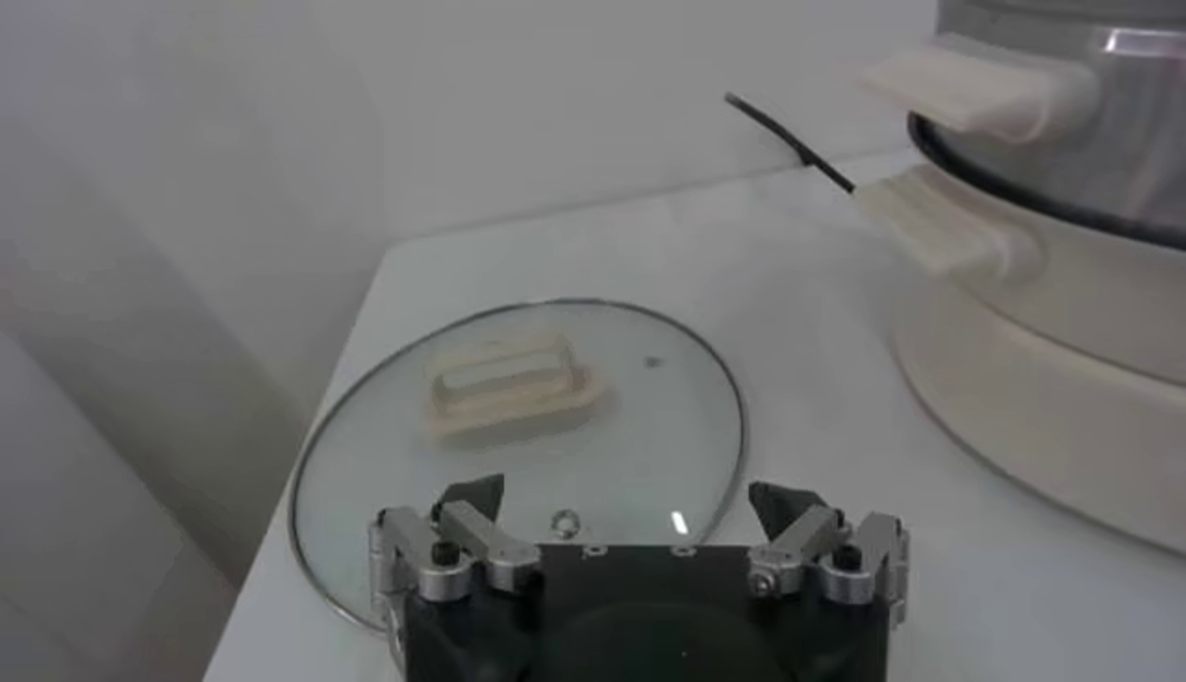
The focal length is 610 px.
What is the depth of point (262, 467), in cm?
80.0
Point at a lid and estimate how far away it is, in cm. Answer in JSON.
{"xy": [575, 397], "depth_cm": 36.2}
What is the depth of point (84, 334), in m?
0.66
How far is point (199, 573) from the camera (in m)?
0.68
